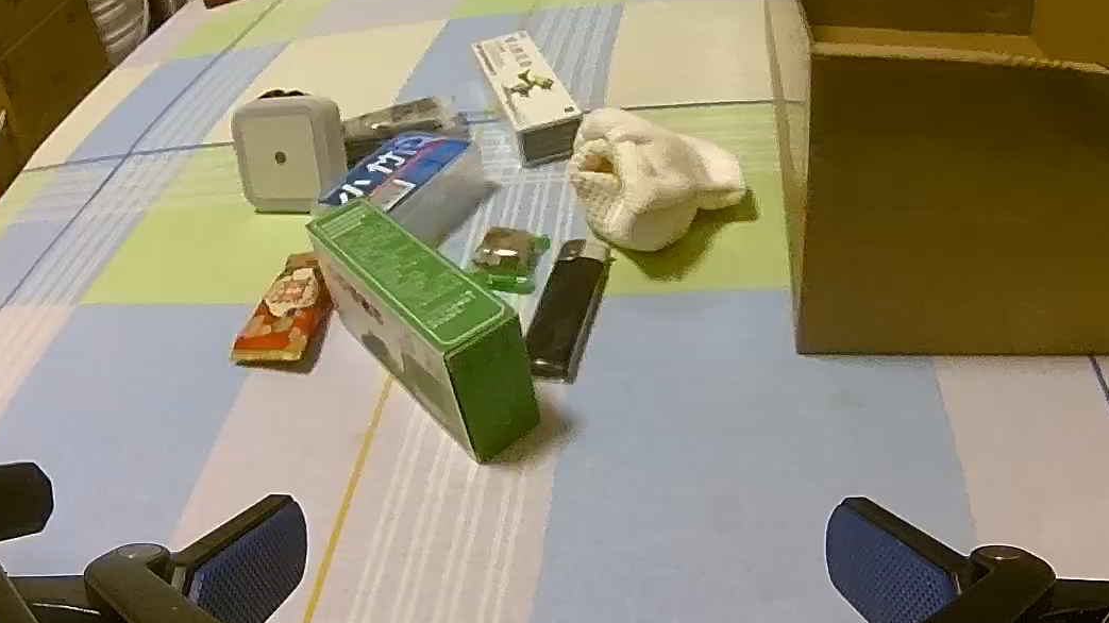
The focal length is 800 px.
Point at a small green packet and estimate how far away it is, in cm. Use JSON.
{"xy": [508, 254], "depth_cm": 36.4}
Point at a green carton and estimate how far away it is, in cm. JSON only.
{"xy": [425, 309], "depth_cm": 26.9}
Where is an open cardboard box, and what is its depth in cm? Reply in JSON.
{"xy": [1014, 203], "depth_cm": 24.2}
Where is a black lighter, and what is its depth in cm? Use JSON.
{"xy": [567, 306], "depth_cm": 33.6}
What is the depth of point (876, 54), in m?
0.221
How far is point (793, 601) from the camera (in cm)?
23.0
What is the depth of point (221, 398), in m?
0.329
